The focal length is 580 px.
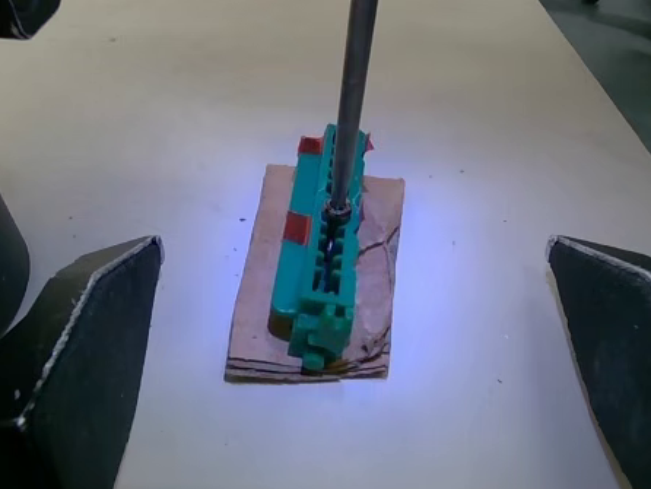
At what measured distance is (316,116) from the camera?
0.456 feet

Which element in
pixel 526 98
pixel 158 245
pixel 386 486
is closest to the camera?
pixel 386 486

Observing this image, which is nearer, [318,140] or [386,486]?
[386,486]

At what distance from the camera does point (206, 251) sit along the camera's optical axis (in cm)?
11.1

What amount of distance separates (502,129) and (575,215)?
3.0 centimetres

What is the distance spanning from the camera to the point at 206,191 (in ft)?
0.399

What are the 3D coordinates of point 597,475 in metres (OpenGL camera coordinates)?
(0.039, -0.033, -0.084)

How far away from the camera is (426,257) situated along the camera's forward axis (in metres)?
0.111

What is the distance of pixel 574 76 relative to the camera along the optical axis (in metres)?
0.155

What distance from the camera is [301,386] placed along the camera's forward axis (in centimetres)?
9.2

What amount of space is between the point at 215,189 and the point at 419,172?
45 mm

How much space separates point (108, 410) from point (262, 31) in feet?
0.404

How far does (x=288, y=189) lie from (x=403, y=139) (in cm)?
3.2

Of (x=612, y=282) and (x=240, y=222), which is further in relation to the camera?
(x=240, y=222)

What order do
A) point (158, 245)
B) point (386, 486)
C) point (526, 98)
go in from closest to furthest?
point (386, 486), point (158, 245), point (526, 98)

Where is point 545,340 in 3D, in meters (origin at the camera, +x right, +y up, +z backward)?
(0.037, -0.016, -0.099)

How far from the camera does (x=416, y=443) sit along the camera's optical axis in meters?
0.087

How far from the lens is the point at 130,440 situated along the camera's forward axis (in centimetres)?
8.6

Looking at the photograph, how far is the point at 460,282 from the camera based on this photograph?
0.107m

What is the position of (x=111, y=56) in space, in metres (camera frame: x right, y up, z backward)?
(-0.059, 0.052, -0.156)

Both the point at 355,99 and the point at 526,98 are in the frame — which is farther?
the point at 526,98

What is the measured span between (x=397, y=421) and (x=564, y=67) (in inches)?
4.57

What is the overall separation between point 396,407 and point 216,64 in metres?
0.106
